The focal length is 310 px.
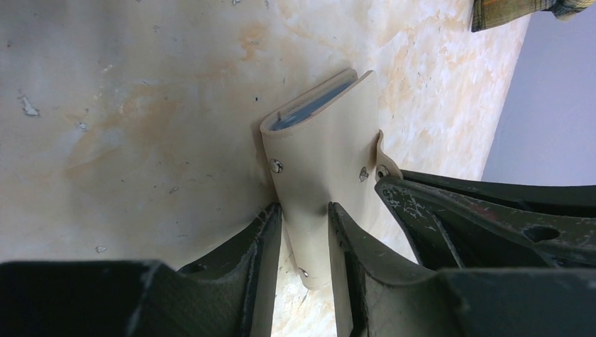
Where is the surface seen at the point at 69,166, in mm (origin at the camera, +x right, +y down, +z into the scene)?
(-64, -1, 85)

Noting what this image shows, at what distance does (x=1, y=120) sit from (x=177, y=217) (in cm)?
5.7

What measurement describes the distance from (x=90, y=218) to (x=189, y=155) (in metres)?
0.036

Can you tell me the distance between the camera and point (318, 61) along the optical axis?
0.480 feet

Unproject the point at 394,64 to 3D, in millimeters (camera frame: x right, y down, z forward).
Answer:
(64, -68, 200)

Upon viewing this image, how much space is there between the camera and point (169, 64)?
0.098 m

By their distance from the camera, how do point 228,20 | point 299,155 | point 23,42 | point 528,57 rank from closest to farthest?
point 23,42 < point 228,20 < point 299,155 < point 528,57

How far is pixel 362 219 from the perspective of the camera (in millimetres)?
194

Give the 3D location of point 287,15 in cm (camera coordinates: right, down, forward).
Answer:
(-0.5, -6.3, 12.6)

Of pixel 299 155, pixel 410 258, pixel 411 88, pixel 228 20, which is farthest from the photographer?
pixel 410 258

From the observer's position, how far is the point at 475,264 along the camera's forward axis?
12.3cm

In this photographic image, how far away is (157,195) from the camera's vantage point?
4.20 inches

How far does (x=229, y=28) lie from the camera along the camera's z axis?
109mm

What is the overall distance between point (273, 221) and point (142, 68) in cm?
6.7

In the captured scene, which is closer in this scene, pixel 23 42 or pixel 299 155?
pixel 23 42

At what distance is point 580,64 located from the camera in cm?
46.3

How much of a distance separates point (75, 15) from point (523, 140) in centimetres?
63.3

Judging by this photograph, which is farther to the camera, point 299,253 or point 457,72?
point 457,72

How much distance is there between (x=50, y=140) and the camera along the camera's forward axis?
8.1cm

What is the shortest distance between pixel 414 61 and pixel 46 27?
8.25 inches

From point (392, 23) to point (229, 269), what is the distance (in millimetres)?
174

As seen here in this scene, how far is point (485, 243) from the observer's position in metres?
0.115

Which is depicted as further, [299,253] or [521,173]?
[521,173]
